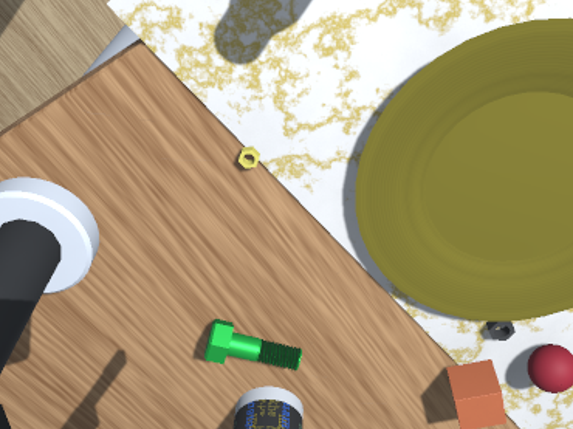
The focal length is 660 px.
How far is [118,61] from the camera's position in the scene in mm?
433

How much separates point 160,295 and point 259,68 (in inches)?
8.16

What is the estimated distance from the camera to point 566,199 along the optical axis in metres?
0.465

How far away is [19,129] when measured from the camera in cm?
46.0

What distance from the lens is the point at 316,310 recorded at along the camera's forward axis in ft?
1.757

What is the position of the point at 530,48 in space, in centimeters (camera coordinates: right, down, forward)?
(14.9, -10.1, 40.2)

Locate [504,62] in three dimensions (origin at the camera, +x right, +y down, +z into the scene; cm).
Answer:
(13.5, -9.4, 40.8)

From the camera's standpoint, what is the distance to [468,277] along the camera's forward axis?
49.8 centimetres

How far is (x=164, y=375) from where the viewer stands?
58.0cm

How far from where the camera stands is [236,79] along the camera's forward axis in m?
0.433

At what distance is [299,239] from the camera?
0.499 metres
